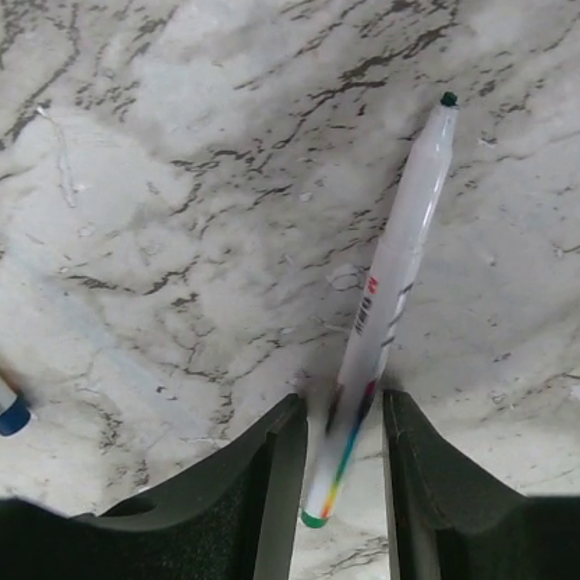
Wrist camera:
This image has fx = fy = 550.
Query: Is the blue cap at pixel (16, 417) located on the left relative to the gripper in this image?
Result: Yes.
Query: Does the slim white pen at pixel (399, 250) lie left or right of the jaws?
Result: right
